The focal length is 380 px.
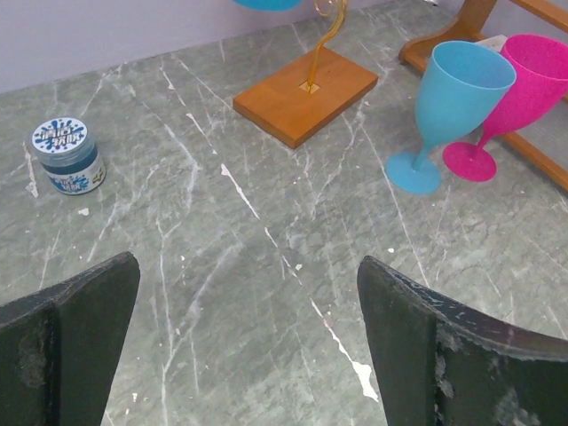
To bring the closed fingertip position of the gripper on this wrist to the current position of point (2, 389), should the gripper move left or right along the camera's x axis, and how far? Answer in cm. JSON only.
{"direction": "left", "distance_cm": 3.9}

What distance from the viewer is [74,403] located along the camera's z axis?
9.6 centimetres

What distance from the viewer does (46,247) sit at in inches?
15.96

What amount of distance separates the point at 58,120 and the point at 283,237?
29.3 cm

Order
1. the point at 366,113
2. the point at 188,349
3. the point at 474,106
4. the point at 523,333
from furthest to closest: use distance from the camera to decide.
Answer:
the point at 366,113, the point at 474,106, the point at 188,349, the point at 523,333

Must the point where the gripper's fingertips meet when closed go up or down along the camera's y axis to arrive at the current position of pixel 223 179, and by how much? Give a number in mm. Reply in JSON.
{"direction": "up", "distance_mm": 61}

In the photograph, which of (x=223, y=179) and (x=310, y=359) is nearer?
(x=310, y=359)

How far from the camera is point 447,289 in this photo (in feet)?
1.41

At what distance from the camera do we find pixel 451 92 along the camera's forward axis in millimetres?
388

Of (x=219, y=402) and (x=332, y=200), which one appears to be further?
(x=332, y=200)

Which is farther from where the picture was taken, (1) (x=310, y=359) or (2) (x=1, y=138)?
(2) (x=1, y=138)

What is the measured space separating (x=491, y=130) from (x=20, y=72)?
655 millimetres

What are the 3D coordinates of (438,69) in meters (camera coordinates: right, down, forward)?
(0.153, -0.142, 0.388)

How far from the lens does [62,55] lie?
55.6cm

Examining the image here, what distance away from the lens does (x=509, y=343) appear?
0.07 meters

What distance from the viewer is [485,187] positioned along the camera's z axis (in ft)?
1.73

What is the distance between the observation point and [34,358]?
0.258 feet

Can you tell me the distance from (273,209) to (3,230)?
1.016 feet

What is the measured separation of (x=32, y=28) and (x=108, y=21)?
0.342ft

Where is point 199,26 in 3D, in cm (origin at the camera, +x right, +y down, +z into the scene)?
(-14.5, -31.7, 64.2)

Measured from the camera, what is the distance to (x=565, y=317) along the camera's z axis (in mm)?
425

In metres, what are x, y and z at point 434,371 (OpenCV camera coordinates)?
(0.033, 0.035, 0.085)

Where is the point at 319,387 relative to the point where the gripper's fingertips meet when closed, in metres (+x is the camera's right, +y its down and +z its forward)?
(0.047, 0.143, 0.206)

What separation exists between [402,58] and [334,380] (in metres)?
0.55

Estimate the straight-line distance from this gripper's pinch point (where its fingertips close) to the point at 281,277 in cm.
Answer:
27.3

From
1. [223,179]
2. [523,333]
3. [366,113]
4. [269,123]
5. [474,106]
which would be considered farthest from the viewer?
[366,113]

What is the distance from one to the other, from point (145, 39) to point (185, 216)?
343mm
